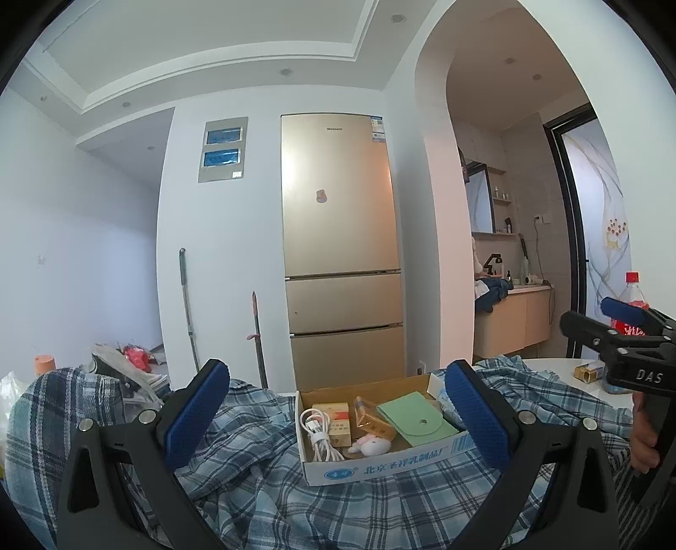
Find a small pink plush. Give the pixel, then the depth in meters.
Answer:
(372,444), 0.263 meters

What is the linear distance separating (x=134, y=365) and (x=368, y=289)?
257.5 centimetres

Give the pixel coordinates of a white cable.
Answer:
(319, 432)

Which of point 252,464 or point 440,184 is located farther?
point 440,184

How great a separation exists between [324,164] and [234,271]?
2.863ft

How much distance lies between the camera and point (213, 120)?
4.830ft

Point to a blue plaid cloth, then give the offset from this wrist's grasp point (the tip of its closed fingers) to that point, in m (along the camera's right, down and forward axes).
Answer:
(296,499), offset (-0.041, 0.179, 0.061)

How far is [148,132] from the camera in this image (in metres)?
1.634

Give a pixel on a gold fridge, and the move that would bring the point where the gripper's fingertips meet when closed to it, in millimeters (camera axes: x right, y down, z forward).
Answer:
(342, 241), offset (22, -226, 1002)

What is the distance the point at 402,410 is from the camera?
0.307m

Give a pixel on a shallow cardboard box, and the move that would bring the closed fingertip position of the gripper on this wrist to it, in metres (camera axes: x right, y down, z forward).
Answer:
[380,463], offset (0.046, 0.156, 0.097)

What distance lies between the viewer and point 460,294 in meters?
1.314

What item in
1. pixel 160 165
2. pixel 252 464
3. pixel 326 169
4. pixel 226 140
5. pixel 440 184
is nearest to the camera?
pixel 252 464

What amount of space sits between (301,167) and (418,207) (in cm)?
75.0

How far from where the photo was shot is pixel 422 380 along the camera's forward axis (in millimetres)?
427

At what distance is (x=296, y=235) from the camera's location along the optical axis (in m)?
1.101

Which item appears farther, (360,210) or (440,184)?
(440,184)

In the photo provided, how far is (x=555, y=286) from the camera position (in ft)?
4.953

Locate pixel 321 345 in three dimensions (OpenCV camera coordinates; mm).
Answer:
(-73, 264, 1125)

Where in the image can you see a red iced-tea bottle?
[632,290]

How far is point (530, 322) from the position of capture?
1.400m

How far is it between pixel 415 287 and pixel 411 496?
1462mm

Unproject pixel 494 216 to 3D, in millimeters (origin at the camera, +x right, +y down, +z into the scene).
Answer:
(1282, -567, 1803)
